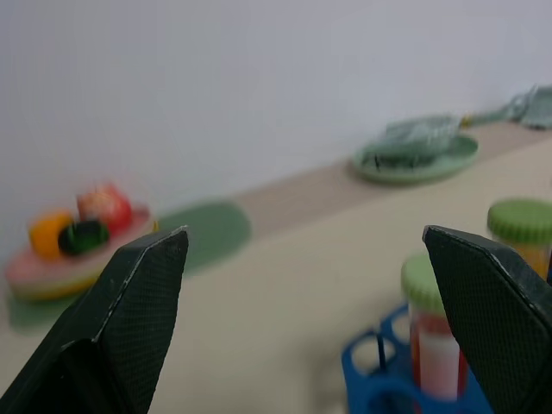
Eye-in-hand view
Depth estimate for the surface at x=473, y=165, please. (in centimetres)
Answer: about 54.1 centimeters
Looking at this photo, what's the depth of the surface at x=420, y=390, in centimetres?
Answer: about 18.5 centimeters
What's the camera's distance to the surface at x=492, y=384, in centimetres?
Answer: about 7.2 centimeters
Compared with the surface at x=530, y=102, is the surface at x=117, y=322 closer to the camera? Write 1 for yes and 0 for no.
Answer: 1
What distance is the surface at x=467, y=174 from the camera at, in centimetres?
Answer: about 51.6 centimeters
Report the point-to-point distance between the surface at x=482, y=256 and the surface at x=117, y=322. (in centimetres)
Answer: about 7.5 centimeters
